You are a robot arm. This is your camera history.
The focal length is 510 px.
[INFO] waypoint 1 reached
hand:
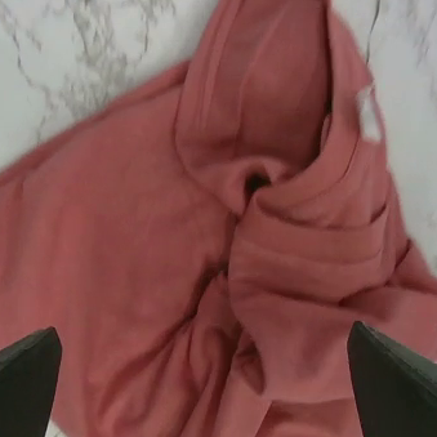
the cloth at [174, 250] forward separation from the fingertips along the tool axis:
4.4 in
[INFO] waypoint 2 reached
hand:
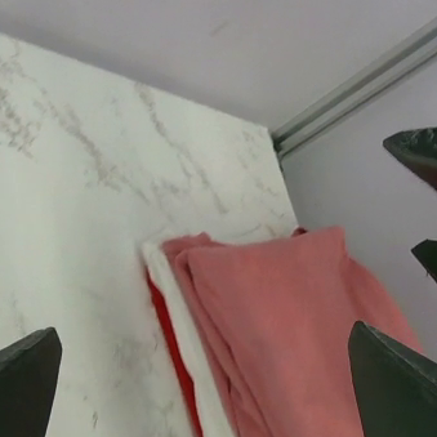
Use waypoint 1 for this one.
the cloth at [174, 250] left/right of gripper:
left
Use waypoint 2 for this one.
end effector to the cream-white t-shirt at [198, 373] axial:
3.5 in
